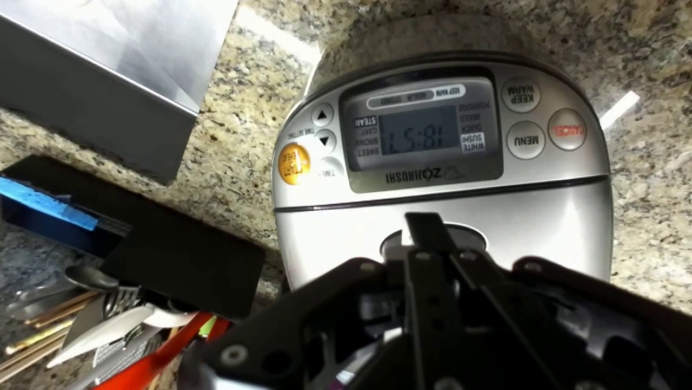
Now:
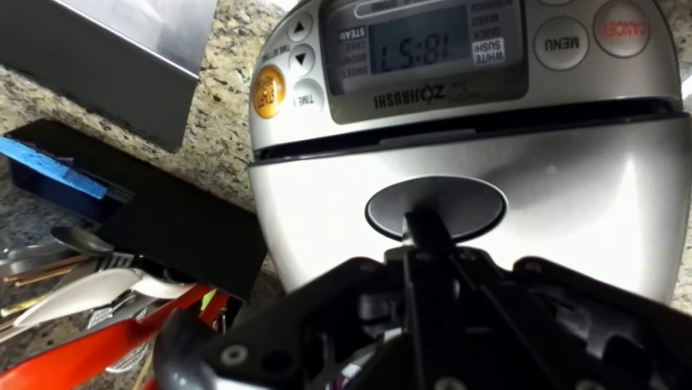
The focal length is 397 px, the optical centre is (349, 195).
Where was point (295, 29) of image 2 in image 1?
[318, 116]
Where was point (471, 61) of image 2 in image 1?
[460, 149]
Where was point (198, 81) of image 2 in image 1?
[196, 122]
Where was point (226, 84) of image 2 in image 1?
[223, 126]
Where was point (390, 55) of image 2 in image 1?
[396, 140]
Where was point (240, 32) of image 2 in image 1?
[239, 82]
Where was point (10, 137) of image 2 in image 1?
[5, 176]
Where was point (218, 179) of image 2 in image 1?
[210, 208]
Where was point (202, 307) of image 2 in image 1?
[205, 333]
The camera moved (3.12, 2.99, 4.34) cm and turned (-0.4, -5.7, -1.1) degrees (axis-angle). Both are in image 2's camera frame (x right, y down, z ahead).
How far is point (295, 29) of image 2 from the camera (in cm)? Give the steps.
In image 1: (318, 116)
Lens distortion: small
Without the rotation = (318, 116) rotated by (0.4, 5.7, 1.1) degrees = (359, 113)
Parallax in y = 113 - 29 = 84 px
Pixels from centre = 113 - 195 = -82 px
Depth = (focal length * move down - pixels from centre * move ahead) / parallax = (397 * 2.99 - (-82) * 4.34) / 84 = (1187.03 - (-355.88)) / 84 = 1542.91 / 84 = 18.4 cm
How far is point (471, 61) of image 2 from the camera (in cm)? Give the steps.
In image 1: (460, 149)
Lens distortion: small
Without the rotation = (460, 149) rotated by (0.4, 5.7, 1.1) degrees = (505, 147)
Parallax in y = 147 - 61 = 86 px
Pixels from centre = 147 - 195 = -48 px
Depth = (focal length * move down - pixels from centre * move ahead) / parallax = (397 * 2.99 - (-48) * 4.34) / 86 = (1187.03 - (-208.32)) / 86 = 1395.35 / 86 = 16.2 cm
